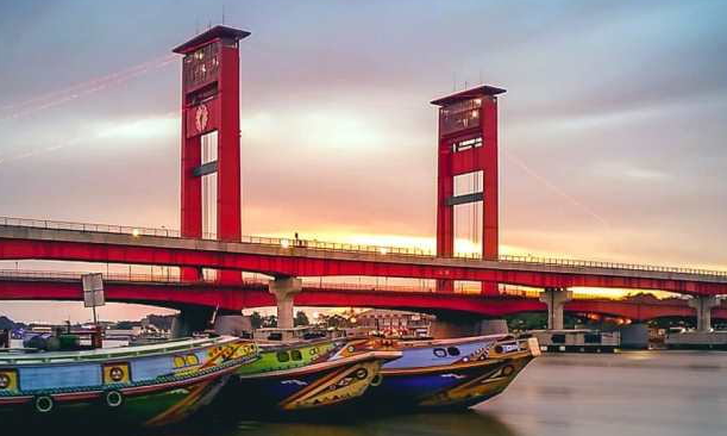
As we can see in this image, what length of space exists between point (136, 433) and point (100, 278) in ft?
17.9

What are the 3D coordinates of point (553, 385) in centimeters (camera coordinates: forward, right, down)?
(6412, 1144, 1005)

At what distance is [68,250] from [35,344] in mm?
42357

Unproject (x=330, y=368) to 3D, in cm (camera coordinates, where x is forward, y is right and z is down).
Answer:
(3859, -121, 546)

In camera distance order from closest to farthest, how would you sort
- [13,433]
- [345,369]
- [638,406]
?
[13,433] → [345,369] → [638,406]

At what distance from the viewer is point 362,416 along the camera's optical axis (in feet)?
136

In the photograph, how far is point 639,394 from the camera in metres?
57.4

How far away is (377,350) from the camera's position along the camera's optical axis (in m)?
38.9

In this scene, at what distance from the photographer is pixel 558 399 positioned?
5401 centimetres

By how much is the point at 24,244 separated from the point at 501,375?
4477 centimetres

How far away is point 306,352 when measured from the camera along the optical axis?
128 ft

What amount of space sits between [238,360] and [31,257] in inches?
1799

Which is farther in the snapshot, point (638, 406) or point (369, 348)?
point (638, 406)

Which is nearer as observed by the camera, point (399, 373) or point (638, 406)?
point (399, 373)

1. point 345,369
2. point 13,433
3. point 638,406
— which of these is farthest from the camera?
point 638,406

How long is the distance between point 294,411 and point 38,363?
1042 centimetres

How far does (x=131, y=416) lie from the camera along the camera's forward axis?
33.8 m

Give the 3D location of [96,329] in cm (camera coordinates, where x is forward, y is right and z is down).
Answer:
(3791, -953, 398)

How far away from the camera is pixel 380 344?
39635mm

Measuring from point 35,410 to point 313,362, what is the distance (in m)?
10.6

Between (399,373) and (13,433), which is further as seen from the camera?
(399,373)

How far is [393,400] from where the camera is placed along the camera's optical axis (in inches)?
1663

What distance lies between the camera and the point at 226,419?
39.7 meters
